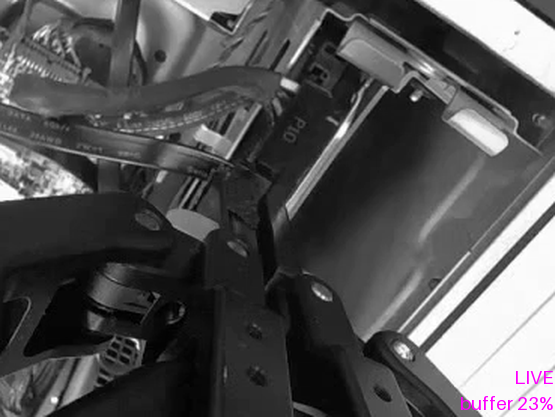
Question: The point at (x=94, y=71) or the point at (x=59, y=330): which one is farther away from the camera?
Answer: point at (x=94, y=71)

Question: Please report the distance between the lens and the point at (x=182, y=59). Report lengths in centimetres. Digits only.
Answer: 29.0

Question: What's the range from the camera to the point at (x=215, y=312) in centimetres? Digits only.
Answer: 9.3

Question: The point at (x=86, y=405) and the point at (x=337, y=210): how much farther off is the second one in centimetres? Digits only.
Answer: 18.3

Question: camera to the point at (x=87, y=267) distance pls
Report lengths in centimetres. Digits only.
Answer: 9.6

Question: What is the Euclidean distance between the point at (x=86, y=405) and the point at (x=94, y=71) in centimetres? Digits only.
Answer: 23.3

